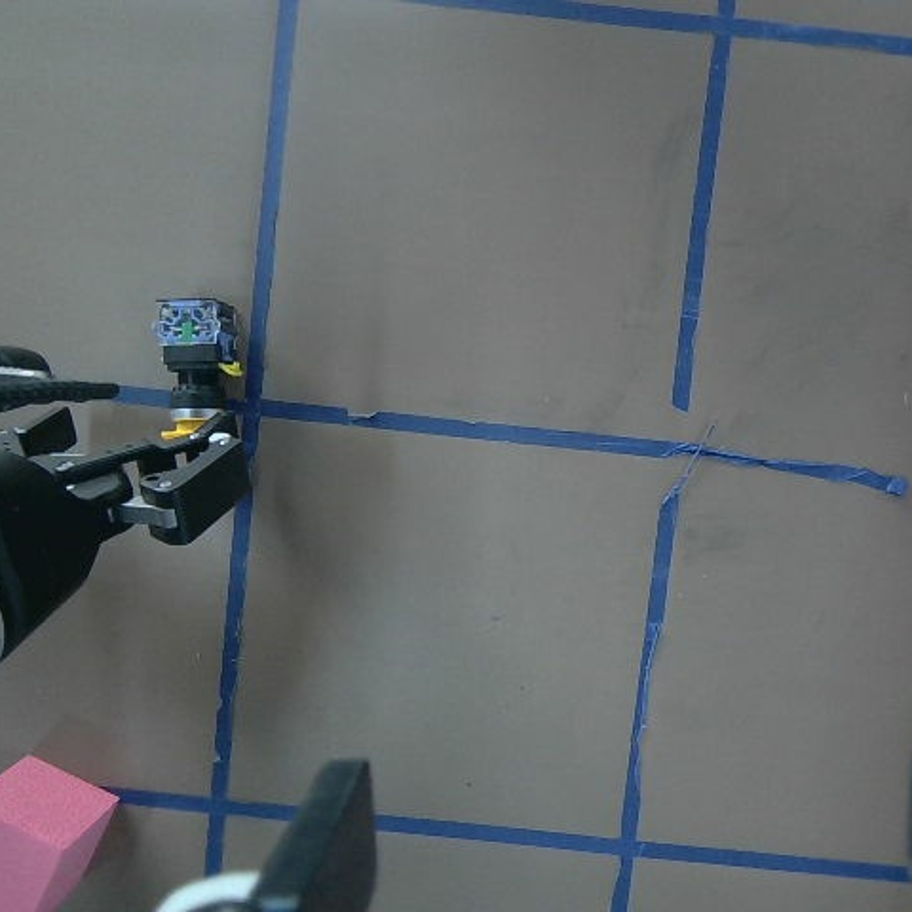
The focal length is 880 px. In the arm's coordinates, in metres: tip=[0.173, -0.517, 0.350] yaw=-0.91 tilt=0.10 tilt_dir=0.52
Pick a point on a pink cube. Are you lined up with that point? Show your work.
Pink cube: pixel (31, 827)
Where the gripper would land: (589, 554)
Error right in the image ≈ -0.299 m
Error up in the image ≈ -0.130 m
Image right, in the arm's axes = (cos(yaw), sin(yaw)) = (cos(-0.91), sin(-0.91)) = (0.614, -0.790)
Image up, in the arm's axes = (-sin(yaw), cos(yaw)) = (0.790, 0.614)
Move = error right × image right + error up × image up = -0.299 × (0.614, -0.790) + (-0.130) × (0.790, 0.614) = (-0.286, 0.156) m
New position = tip + move = (0.173, -0.517) + (-0.286, 0.156) = (-0.113, -0.361) m
Distance to move = √((-0.286)² + 0.156²) = 0.326 m
Lined up (within 0.02 m)? 0.326 ≥ 0.02, so no
